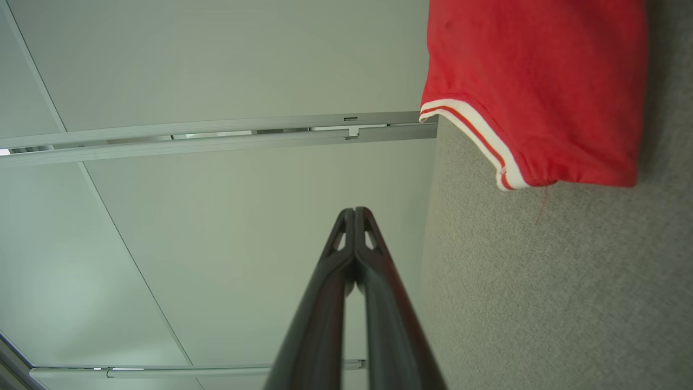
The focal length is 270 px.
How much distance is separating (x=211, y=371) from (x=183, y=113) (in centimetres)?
75.1

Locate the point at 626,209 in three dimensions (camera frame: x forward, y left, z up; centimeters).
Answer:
(10.5, -11.5, -0.7)

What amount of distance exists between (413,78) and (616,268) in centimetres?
43.6

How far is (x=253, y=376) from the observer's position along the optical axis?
792mm

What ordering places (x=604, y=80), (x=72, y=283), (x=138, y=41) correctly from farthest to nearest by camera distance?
1. (x=72, y=283)
2. (x=138, y=41)
3. (x=604, y=80)

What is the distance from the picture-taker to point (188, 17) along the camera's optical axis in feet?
1.373

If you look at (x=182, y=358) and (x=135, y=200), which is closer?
(x=135, y=200)

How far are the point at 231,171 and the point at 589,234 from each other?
1.755 ft

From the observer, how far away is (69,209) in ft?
1.768

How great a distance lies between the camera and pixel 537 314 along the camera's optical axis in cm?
15.5

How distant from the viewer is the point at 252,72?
0.458 meters

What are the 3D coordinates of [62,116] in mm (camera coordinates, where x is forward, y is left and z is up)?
(467, 530, 141)

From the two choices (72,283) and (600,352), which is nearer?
(600,352)

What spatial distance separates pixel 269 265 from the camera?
0.628 meters

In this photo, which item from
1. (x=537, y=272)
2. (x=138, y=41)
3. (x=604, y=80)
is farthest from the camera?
(x=138, y=41)

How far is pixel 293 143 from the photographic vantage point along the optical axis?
51.2cm

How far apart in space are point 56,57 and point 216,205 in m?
0.370

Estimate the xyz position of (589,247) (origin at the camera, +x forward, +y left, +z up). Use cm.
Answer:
(12.2, -11.4, -2.6)

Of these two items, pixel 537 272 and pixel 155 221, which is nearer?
pixel 537 272

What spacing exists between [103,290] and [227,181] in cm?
45.8

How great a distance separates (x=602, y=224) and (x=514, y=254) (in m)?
0.065

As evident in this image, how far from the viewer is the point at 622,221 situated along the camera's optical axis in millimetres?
107

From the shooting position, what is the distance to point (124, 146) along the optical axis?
0.491m
